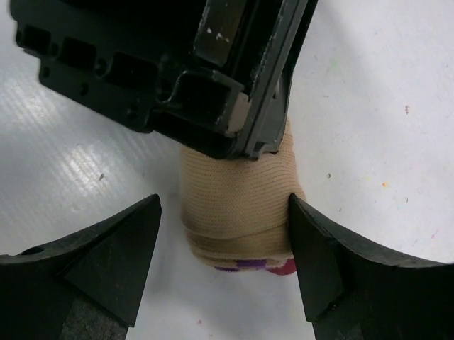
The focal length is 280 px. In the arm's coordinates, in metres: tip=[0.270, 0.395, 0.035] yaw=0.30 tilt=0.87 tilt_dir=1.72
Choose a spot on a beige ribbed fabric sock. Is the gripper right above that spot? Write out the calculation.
Beige ribbed fabric sock: at (234, 200)
Going straight down, the gripper lands at: (222, 203)
Offset right in the picture ≈ 0.002 m
Offset up in the picture ≈ 0.004 m
Picture right, in the arm's axes = (cos(yaw), sin(yaw)) = (cos(0.30), sin(0.30)) = (0.955, 0.296)
Picture up, in the arm's axes = (-sin(yaw), cos(yaw)) = (-0.296, 0.955)
Move = offset right × picture right + offset up × picture up = 0.002 × (0.955, 0.296) + 0.004 × (-0.296, 0.955) = (0.001, 0.004) m
New position = tip + move = (0.270, 0.395) + (0.001, 0.004) = (0.271, 0.399) m
Distance to move = √(0.001² + 0.004²) = 0.004 m
Lined up (within 0.02 m)? 0.004 < 0.02, so yes
